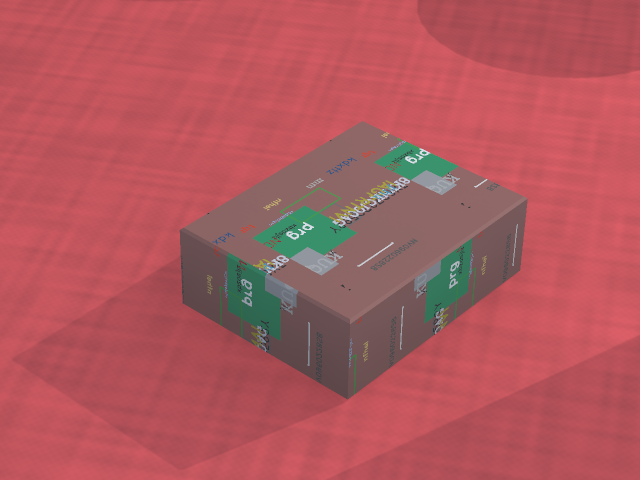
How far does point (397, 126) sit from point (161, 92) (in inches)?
3.32

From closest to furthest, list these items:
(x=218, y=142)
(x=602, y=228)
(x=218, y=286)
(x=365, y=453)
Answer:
(x=365, y=453) → (x=218, y=286) → (x=602, y=228) → (x=218, y=142)

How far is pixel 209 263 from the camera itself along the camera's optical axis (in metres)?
0.473

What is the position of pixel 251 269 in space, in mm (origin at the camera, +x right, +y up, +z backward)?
(-19, -8, -461)

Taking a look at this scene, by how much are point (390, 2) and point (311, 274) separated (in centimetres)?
21.6

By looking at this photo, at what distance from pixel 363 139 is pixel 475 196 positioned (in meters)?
0.044

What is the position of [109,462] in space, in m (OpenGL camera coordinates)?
(-0.055, -0.058, -0.437)

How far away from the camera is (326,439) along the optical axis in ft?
1.461

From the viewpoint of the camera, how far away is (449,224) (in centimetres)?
47.9

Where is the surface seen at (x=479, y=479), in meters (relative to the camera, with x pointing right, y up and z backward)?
(0.041, -0.062, -0.434)

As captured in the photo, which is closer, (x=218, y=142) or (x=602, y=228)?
(x=602, y=228)

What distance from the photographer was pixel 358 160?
0.505 m

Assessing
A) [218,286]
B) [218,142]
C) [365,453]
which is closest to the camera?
[365,453]

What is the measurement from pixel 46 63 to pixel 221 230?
0.526 ft

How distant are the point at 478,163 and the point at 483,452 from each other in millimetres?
140

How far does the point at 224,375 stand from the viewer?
18.35 inches

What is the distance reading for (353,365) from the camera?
0.452m

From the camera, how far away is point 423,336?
476 millimetres

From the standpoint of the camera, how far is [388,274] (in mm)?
459

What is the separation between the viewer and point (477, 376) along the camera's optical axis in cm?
46.7

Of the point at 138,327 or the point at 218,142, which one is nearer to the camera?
the point at 138,327

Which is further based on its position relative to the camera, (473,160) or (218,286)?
(473,160)

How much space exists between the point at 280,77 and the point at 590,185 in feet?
0.399
